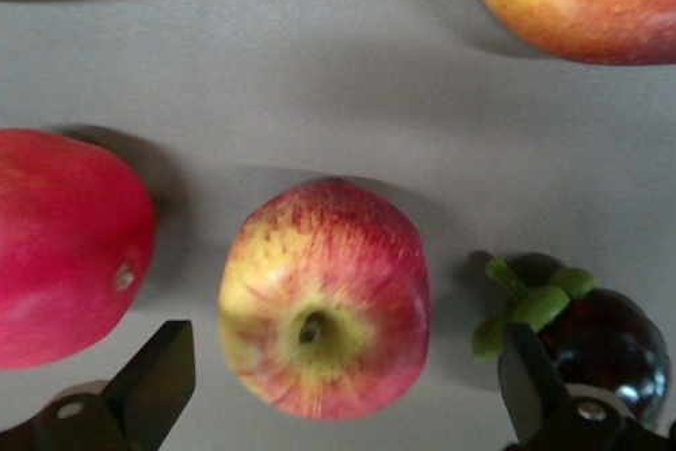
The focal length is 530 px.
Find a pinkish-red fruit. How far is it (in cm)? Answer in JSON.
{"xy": [38, 245], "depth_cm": 14.5}
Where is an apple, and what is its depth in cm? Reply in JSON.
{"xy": [325, 318], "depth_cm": 15.5}
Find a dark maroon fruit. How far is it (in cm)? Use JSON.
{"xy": [594, 344], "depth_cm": 17.4}
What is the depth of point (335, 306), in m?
0.149
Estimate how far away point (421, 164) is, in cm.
20.6
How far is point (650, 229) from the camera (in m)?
0.212
